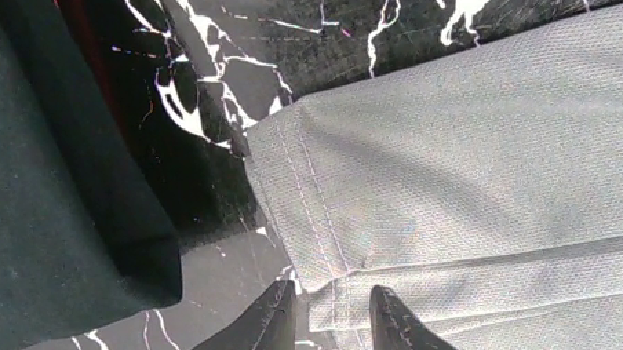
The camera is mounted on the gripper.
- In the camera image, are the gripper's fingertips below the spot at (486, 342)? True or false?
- False
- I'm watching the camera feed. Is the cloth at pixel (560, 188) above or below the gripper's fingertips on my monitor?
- Above
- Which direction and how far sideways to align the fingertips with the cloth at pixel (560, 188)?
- Right 0.079 metres
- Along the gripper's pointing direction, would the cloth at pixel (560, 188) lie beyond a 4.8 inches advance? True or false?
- False
